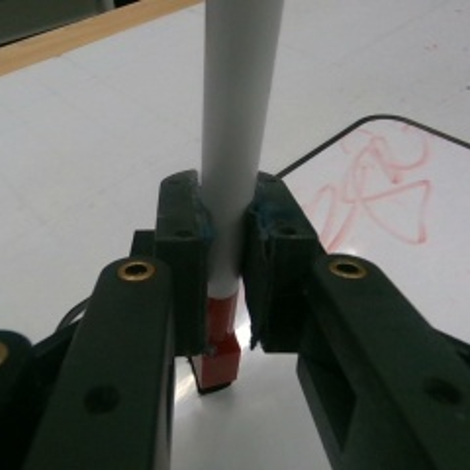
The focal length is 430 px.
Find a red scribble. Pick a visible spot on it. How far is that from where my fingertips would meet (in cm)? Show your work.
Where the fingertips would meet: pixel (214, 216), depth ≈ 10.8 cm
Red scribble: pixel (373, 183), depth ≈ 19.0 cm
Forward = object depth − fingertip depth = 19.0 − 10.8 = 8.2 cm
Right of the fingertips ≈ 7.5 cm
Down from the fingertips ≈ -1.9 cm
Straight-line distance = √(forward² + right² + down²) = √(8.2² + 7.5² + (-1.9)²) = 11.3 cm
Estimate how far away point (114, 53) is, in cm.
30.5
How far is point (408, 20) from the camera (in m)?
0.32
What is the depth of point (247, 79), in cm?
7.3
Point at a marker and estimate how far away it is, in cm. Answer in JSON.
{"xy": [239, 20], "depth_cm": 6.9}
